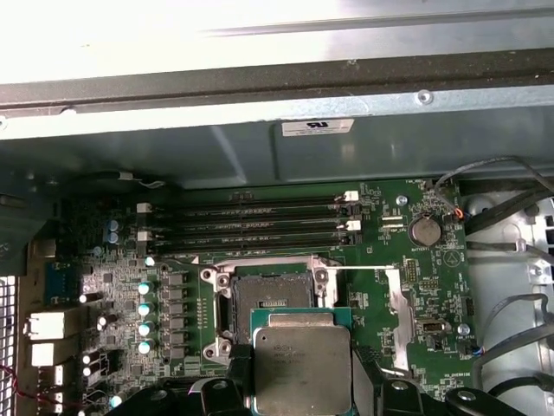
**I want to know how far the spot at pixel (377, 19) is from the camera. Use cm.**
29.8 centimeters.

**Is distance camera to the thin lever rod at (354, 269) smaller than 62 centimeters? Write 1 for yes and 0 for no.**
1

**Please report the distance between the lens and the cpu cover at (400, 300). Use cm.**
24.4 centimeters.

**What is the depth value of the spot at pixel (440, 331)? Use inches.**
9.1 inches.

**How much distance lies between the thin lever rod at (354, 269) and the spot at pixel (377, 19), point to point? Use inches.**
8.6 inches.

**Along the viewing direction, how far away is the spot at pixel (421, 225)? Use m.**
0.245 meters.

